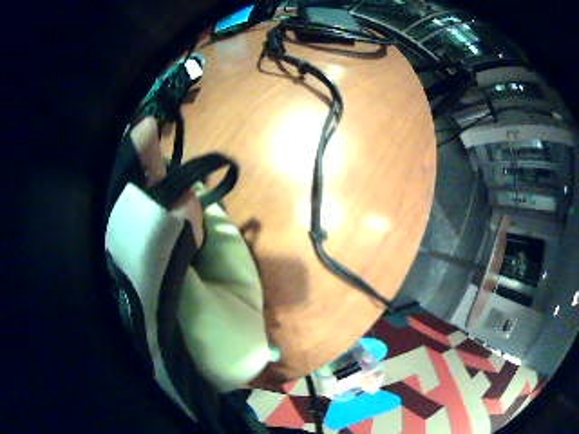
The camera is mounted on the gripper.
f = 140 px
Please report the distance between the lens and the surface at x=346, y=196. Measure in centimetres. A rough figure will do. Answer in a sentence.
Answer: The z-distance from the camera to the surface at x=346, y=196 is 10 cm.
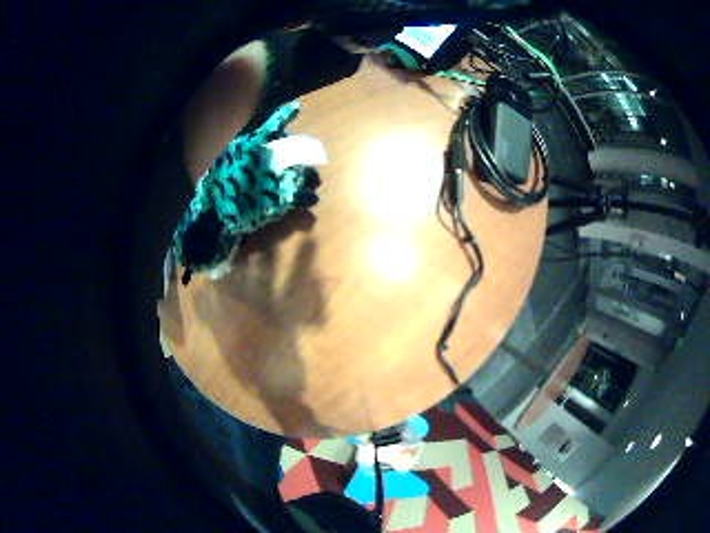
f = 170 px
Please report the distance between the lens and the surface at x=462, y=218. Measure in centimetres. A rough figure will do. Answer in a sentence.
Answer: The z-distance from the camera to the surface at x=462, y=218 is 16 cm.
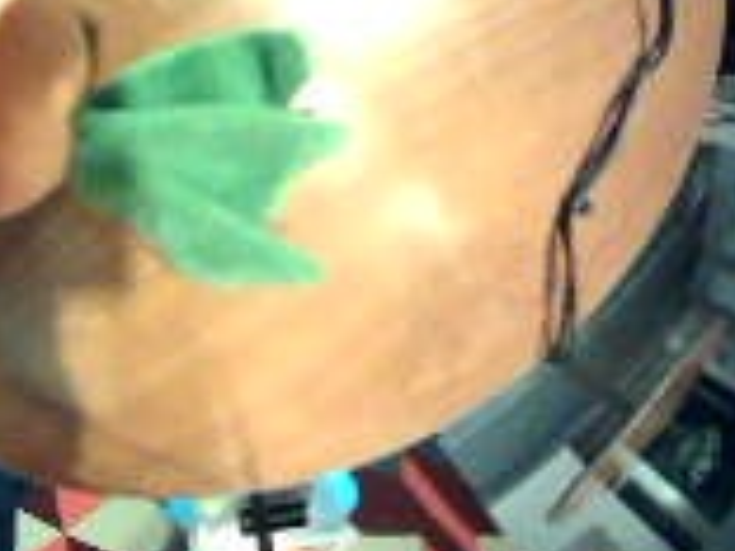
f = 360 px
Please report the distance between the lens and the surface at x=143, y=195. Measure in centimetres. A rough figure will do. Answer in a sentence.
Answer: The z-distance from the camera to the surface at x=143, y=195 is 9 cm.
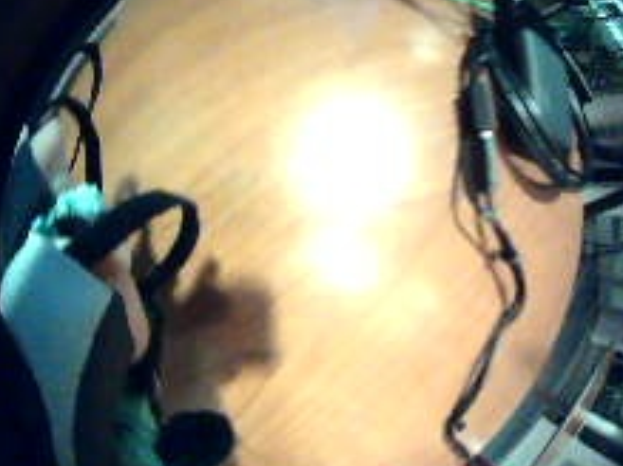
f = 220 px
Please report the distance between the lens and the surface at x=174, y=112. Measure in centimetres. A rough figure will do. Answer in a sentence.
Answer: The z-distance from the camera to the surface at x=174, y=112 is 9 cm.
